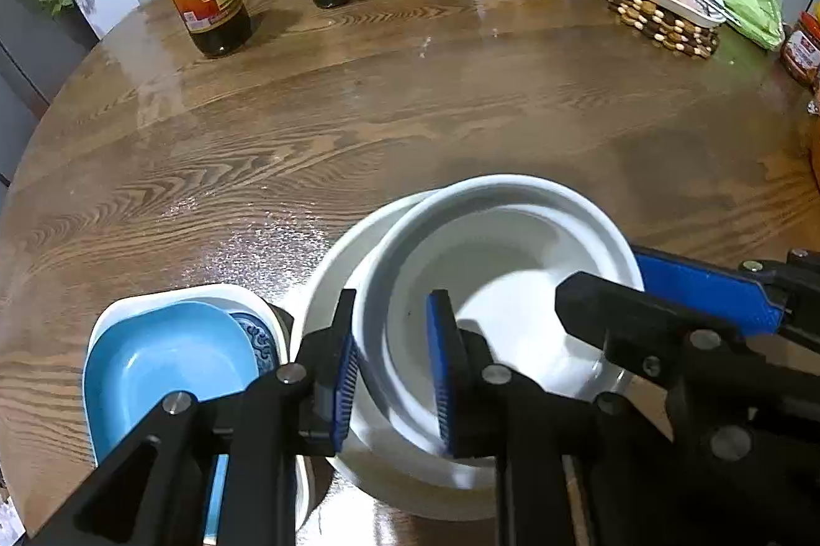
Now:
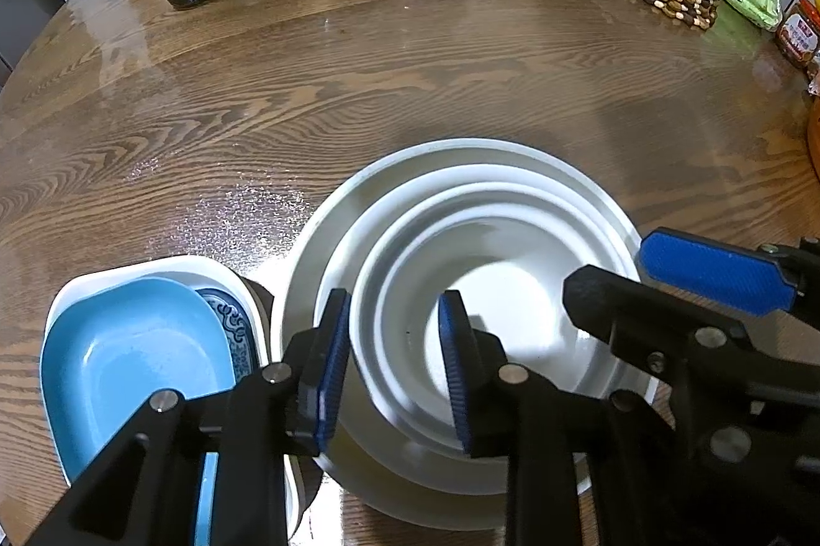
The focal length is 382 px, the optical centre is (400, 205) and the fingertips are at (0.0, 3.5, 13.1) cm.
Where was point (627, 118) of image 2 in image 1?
[626, 154]
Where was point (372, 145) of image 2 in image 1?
[383, 189]
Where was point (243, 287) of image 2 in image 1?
[270, 312]
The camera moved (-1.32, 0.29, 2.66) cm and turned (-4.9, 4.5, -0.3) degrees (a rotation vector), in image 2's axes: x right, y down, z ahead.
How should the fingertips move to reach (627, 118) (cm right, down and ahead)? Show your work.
Same point in image 1: (626, 154)
Lens distortion: too large to triangulate
Depth by eye: about 22.6 cm
Right of the camera: about 15.7 cm
Down from the camera: about -6.1 cm
From the fingertips = (right, down, depth) - fingertips = (15.7, -6.1, 22.6) - (0.0, 3.5, 13.1) = (15.7, -9.6, 9.5) cm
If I closed now, would that point be between the fingertips? no
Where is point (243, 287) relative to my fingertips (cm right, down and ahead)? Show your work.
Same point in image 1: (270, 312)
Lens distortion: small
With the camera's turn undone = (270, 312) rotated by (4.9, -4.5, 0.3) degrees = (238, 279)
Shift in y = 279 - 287 = -8 px, too small to triangulate
Depth by eye: about 15.1 cm
Right of the camera: about -6.8 cm
Down from the camera: about 3.5 cm
From the fingertips = (right, down, depth) - fingertips = (-6.8, 3.5, 15.1) - (0.0, 3.5, 13.1) = (-6.8, 0.0, 2.0) cm
If I closed now, would that point be between the fingertips? no
